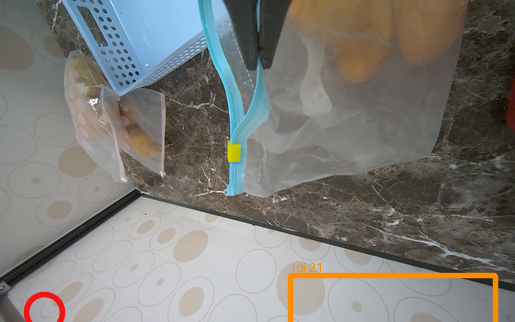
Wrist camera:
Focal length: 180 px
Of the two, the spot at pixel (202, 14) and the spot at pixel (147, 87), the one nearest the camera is the spot at pixel (202, 14).
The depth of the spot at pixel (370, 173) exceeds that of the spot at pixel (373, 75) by 0.070 metres.
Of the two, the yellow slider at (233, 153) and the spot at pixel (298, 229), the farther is the spot at pixel (298, 229).
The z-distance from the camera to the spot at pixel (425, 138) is 0.261 metres.
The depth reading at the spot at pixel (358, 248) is 0.407 metres.
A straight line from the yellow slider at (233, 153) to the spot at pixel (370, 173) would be 0.291 metres long.
